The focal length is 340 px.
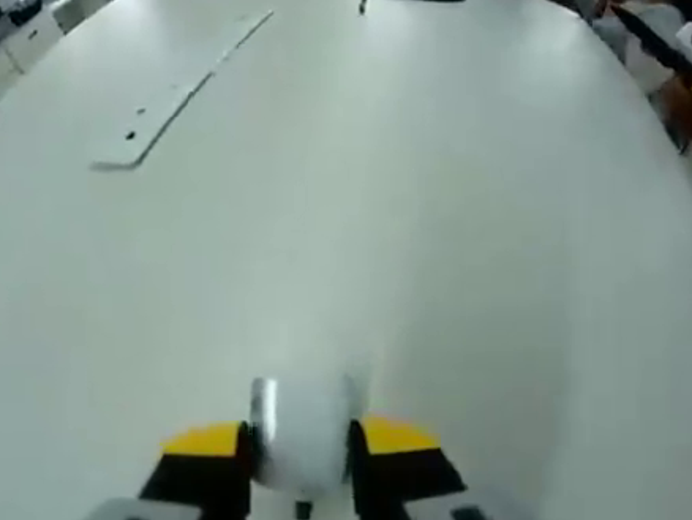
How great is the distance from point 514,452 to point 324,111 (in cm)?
24.6

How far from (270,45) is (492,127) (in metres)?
0.23

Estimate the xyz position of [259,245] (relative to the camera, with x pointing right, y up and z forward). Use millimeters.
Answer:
(-46, 8, 176)

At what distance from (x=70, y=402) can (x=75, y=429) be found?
1.7 centimetres

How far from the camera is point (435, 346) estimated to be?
15.3 cm

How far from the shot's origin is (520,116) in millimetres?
239

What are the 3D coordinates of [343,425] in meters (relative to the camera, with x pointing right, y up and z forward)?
(0.001, -0.059, 0.109)

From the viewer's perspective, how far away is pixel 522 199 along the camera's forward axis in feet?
0.64

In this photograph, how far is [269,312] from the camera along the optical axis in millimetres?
159

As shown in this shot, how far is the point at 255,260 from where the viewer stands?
0.564 feet

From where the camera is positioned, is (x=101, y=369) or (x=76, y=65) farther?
(x=76, y=65)

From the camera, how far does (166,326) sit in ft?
0.50

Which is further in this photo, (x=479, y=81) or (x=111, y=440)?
(x=479, y=81)

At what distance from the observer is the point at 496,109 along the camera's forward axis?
240mm

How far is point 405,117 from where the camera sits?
0.746ft

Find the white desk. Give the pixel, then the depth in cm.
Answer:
(416,207), 18.9 cm
